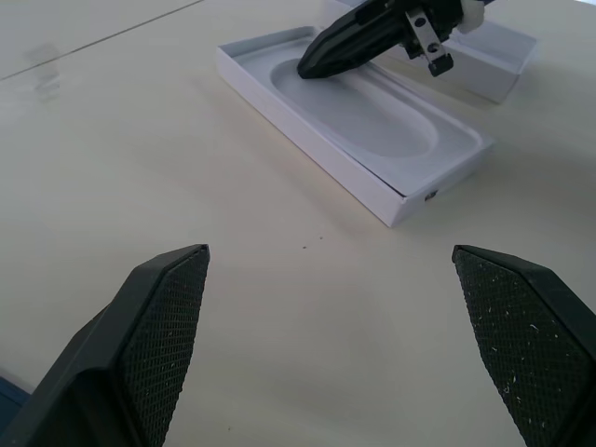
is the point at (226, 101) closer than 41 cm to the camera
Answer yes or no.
yes
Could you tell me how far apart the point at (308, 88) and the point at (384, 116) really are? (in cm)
approximately 5.9 cm
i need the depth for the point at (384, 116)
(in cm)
approximately 26.4 cm
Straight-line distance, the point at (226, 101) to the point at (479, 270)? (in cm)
approximately 22.3 cm
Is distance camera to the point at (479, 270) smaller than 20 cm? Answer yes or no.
yes
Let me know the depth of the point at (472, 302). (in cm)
approximately 9.4 cm
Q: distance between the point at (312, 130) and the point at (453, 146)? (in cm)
approximately 9.4 cm
